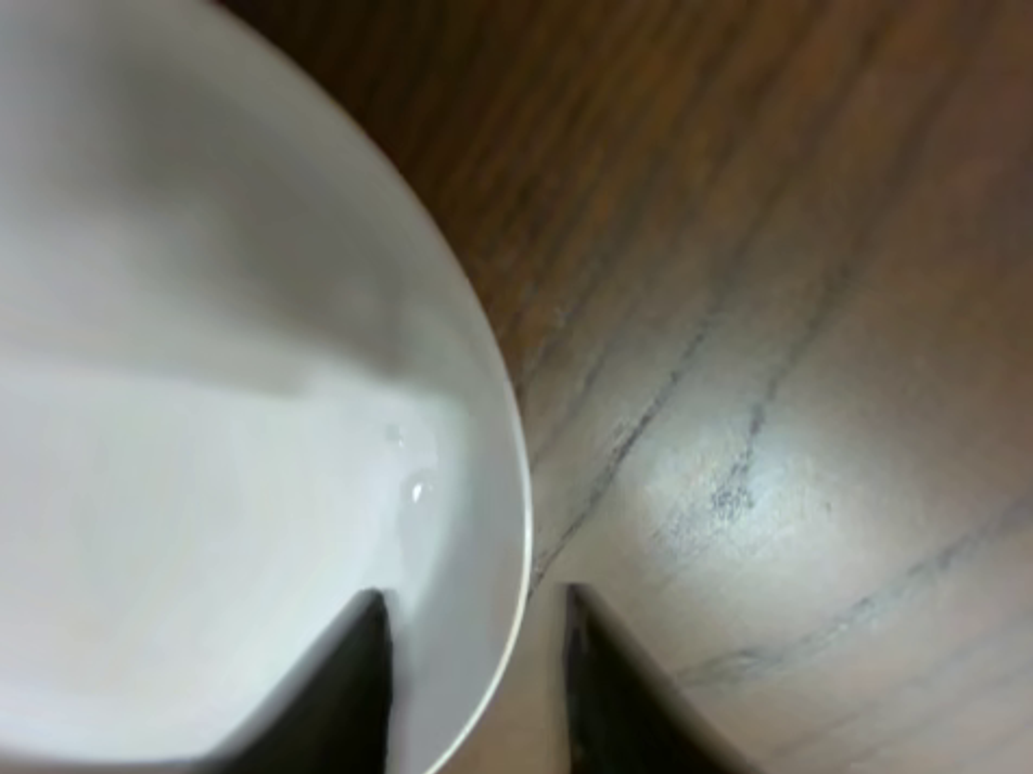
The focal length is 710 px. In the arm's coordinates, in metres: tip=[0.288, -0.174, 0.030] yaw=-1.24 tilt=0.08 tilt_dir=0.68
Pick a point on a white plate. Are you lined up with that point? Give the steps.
White plate: pixel (148, 430)
Spot straight below the gripper: (468, 517)
Offset right in the image ≈ -0.057 m
Offset up in the image ≈ 0.014 m
Image right, in the arm's axes = (cos(yaw), sin(yaw)) = (cos(-1.24), sin(-1.24)) = (0.325, -0.946)
Image up, in the arm's axes = (-sin(yaw), cos(yaw)) = (0.946, 0.325)
Move = offset right * image right + offset up * image up = -0.057 * (0.325, -0.946) + 0.014 * (0.946, 0.325) = (-0.005, 0.058) m
Target = tip + move = (0.288, -0.174) + (-0.005, 0.058) = (0.283, -0.116) m
Distance to move = sqrt((-0.005)^2 + 0.058^2) = 0.058 m
Lined up (within 0.02 m)? 0.058 >= 0.02, so no
